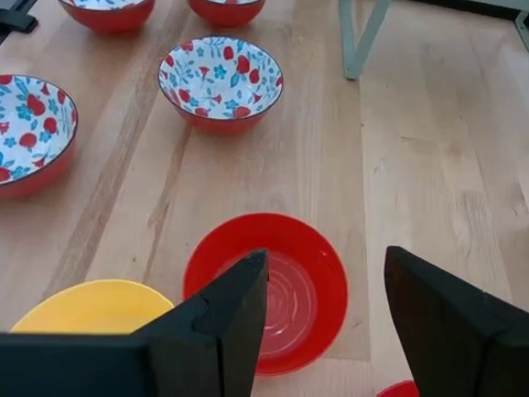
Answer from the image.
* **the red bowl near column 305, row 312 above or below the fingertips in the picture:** below
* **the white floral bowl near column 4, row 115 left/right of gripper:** left
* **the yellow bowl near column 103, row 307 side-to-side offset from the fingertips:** left by 14.2 cm
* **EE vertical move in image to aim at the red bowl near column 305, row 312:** down
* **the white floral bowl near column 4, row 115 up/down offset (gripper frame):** up by 1.6 cm
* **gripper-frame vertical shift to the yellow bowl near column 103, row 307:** down by 10.2 cm
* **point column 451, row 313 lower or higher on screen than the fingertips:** lower
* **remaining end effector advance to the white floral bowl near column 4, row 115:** 23.0 cm
